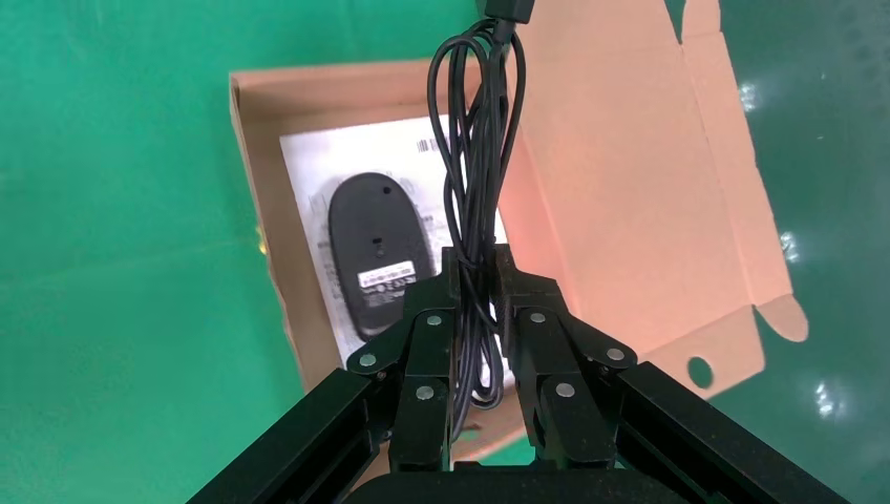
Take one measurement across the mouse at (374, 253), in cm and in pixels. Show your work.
True span ≈ 6.5 cm
Opposite edges: (335, 267), (425, 236)
Span in the image = √((425 − 335)² + (267 − 236)²) = 95 px
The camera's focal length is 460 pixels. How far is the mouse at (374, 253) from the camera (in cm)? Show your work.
Distance from the camera = focal length × true span / span in the image = 460 × 6.5 / 95 = 31.5 cm
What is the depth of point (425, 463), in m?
0.07
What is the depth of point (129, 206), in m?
0.27
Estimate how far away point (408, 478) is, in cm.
6.7
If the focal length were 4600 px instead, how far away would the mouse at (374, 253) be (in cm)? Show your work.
Distance from the camera = focal length × true span / span in the image = 4600 × 6.5 / 95 = 314.7 cm
